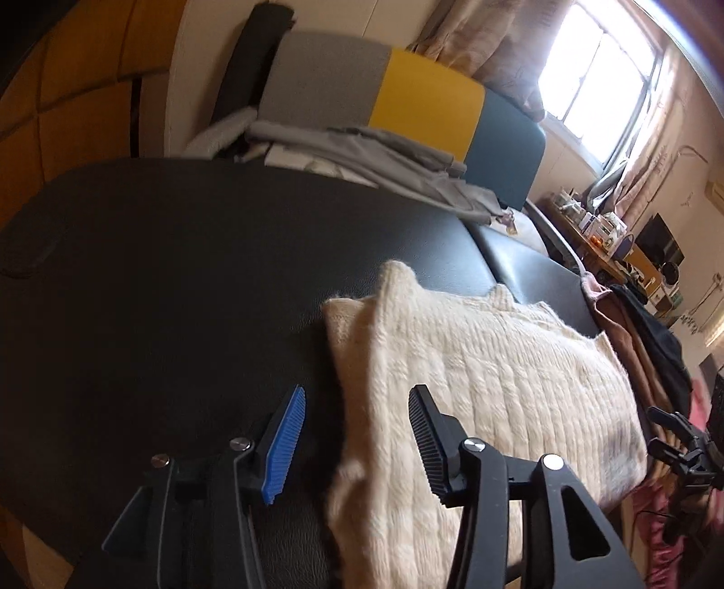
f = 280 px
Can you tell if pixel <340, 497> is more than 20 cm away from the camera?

No

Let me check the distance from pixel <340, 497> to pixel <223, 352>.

12.8 cm

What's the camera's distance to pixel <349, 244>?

31.6 cm

